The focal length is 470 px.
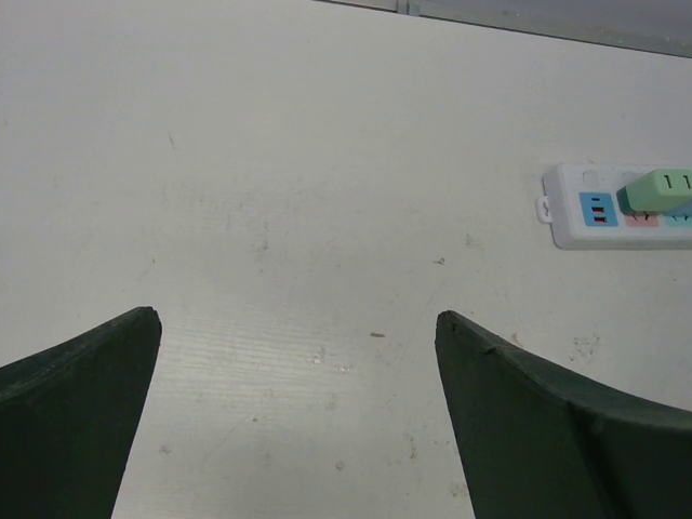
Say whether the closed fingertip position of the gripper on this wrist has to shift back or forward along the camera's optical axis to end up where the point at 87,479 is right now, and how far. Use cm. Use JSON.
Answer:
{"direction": "back", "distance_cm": 5.0}

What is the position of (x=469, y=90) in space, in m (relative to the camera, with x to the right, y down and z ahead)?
(0.130, -0.179, 0.506)

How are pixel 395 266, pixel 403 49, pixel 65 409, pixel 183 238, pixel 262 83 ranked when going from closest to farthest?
pixel 65 409 → pixel 183 238 → pixel 395 266 → pixel 262 83 → pixel 403 49

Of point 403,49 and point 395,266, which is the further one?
point 403,49

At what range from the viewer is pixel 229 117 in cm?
44.6

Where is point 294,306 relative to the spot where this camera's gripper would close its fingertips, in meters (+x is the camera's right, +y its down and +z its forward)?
(-0.029, 0.022, 0.254)

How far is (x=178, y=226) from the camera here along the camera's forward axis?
40.5 cm

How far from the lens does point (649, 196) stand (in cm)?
42.3

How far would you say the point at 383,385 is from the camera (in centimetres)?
39.6

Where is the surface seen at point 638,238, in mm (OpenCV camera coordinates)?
(270, -19, 451)

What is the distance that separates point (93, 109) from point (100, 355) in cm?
40.2

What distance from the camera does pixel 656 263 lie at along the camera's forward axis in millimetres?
481

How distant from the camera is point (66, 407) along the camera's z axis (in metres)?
0.09

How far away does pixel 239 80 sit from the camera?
0.46 meters

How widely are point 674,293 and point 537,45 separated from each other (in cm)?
30.0

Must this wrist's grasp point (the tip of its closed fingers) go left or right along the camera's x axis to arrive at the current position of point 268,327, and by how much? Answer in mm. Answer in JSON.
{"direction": "left", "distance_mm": 50}

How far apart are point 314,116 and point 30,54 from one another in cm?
28.0

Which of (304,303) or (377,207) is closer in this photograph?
(304,303)

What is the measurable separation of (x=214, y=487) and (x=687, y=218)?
48.8 centimetres

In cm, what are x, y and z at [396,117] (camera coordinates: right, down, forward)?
(5.0, -14.4, 47.9)

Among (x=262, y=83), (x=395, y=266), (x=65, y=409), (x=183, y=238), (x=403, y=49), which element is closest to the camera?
(x=65, y=409)

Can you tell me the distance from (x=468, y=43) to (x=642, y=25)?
0.746ft

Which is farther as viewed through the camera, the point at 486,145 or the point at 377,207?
the point at 486,145

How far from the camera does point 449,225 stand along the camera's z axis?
17.82 inches

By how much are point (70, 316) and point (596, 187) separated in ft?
1.59

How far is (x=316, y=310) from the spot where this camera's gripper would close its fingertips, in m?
0.26

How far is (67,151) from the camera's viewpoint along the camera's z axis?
406 millimetres
